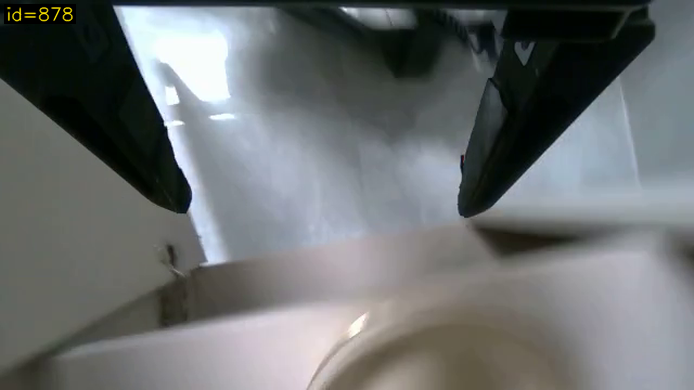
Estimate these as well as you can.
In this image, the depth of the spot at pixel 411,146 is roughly 66.9 cm.
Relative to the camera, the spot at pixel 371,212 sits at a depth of 65.6 cm.
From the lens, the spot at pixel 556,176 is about 69.4 cm away.
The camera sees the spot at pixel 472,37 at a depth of 46.6 cm.
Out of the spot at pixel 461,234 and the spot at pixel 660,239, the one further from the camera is the spot at pixel 461,234.
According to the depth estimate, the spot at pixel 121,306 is 28.9 cm from the camera.
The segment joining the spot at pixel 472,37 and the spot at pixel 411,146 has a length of 23.9 cm.
